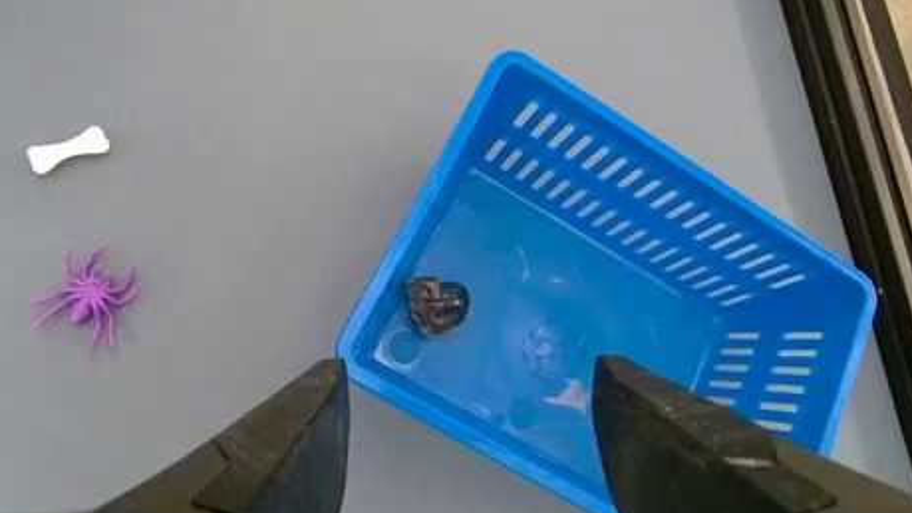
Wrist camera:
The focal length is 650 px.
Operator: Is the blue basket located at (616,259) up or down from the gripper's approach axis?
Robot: Down
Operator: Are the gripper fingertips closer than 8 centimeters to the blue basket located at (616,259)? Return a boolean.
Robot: False
